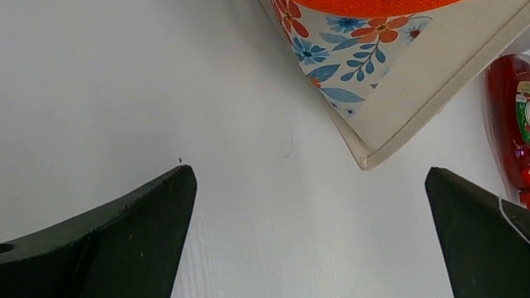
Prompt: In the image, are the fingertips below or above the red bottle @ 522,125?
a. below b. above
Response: a

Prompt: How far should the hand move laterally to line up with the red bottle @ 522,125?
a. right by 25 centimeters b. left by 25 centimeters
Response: a

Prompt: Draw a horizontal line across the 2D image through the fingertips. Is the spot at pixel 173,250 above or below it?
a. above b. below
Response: b

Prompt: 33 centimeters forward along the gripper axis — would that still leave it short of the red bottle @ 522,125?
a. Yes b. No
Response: b

